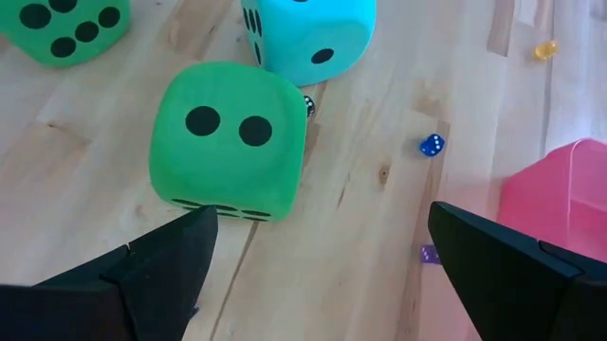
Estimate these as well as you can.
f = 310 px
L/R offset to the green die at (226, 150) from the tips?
Left by 0.05 m.
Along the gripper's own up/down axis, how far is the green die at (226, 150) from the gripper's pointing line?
Up by 0.01 m.
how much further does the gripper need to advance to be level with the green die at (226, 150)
0.05 m.
